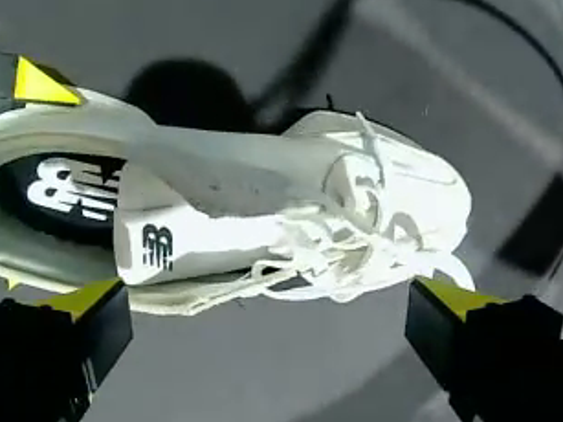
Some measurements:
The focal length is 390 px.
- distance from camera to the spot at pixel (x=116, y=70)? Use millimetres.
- 199 mm.
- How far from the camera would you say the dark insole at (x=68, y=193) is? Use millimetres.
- I'd say 175 mm.
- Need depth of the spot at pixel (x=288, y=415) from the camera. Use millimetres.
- About 320 mm from the camera.
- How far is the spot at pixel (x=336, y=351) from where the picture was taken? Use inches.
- Maybe 12.0 in.
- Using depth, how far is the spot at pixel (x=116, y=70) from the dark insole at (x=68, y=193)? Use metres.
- Around 0.078 m.
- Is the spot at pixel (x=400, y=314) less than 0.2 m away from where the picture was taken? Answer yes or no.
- no
